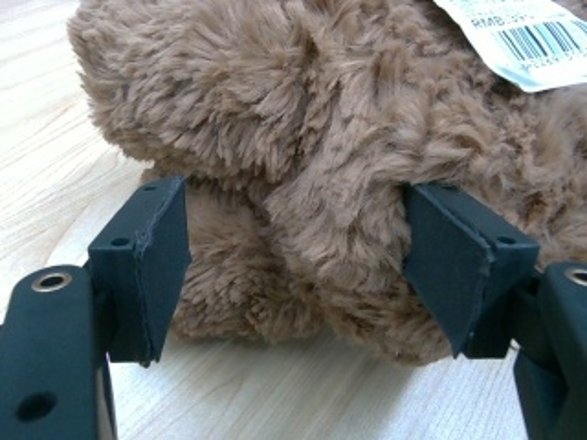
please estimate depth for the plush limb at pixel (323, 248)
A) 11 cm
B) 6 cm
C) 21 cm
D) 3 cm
A)
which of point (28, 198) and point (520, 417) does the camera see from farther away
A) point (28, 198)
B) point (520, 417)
A)
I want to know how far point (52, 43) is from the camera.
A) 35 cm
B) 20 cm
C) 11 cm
A)
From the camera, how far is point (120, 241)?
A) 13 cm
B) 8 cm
B)
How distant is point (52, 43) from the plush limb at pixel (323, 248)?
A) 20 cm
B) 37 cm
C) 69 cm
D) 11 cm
B)
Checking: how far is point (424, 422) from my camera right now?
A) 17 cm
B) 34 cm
A)
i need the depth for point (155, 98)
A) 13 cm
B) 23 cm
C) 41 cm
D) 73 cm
A)
